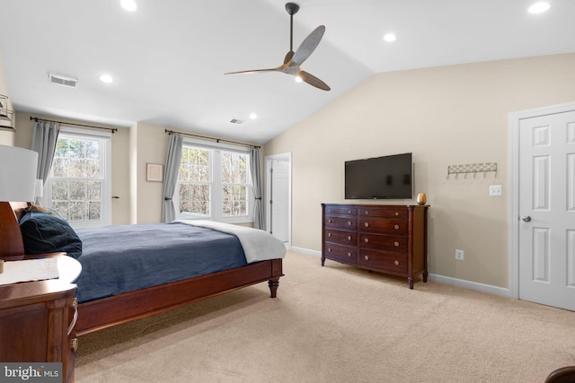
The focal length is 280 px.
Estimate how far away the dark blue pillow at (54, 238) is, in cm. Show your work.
Opposite edges: (21, 233), (80, 239)
True span ~ 38.1 cm
Span in pixels = sqrt((80 - 21)**2 + (239 - 233)**2) = 59 px
Distance = focal length * true span / span in pixels = 280 * 38.1 / 59 = 180.8 cm
